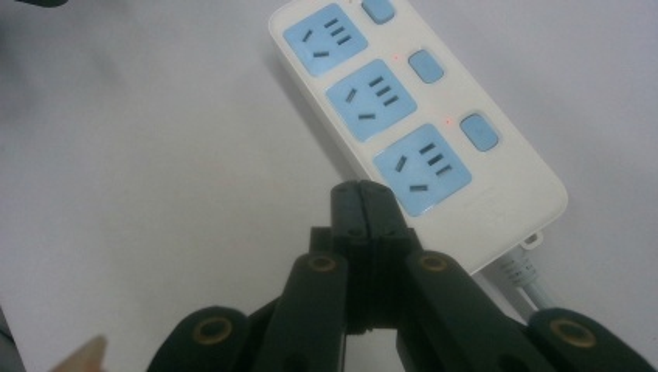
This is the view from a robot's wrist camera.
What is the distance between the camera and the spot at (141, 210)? The depth of the spot at (141, 210) is 19.1 cm.
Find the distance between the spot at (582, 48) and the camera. The z-distance from the camera to the spot at (582, 48) is 19.5 cm.
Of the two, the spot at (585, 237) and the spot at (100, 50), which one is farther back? When the spot at (585, 237) and the spot at (100, 50) are compared by camera distance, the farther is the spot at (100, 50).
